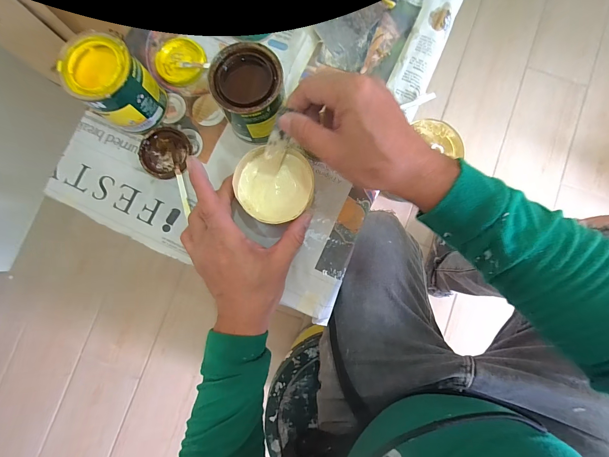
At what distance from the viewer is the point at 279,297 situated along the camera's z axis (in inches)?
11.97

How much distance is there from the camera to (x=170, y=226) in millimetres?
337

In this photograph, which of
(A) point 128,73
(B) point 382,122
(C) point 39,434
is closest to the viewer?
(B) point 382,122

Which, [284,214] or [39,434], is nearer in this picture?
[284,214]

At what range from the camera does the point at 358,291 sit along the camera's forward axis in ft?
1.446

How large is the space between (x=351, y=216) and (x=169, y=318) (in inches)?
29.77

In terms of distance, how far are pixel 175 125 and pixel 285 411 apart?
51.4 cm

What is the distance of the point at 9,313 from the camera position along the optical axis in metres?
0.841

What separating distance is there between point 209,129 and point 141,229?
143mm

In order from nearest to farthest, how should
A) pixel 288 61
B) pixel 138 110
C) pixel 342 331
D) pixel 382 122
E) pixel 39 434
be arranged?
pixel 382 122 < pixel 138 110 < pixel 288 61 < pixel 342 331 < pixel 39 434

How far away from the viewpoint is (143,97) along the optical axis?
0.305m

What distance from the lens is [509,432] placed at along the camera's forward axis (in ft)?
0.904

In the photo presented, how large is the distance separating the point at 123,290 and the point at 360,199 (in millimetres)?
864

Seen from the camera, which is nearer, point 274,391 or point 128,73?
point 128,73

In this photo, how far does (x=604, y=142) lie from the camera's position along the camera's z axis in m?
0.852

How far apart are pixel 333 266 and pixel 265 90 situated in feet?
0.650

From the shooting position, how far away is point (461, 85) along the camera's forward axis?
0.874 meters

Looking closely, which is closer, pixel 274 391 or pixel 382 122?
pixel 382 122

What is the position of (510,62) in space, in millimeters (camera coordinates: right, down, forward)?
(630, -508, 869)

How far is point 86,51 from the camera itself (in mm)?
285

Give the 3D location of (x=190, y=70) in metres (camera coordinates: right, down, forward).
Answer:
(-0.140, -0.195, 0.351)

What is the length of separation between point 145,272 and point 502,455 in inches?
35.95

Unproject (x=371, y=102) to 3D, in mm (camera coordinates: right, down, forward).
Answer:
(51, -96, 216)
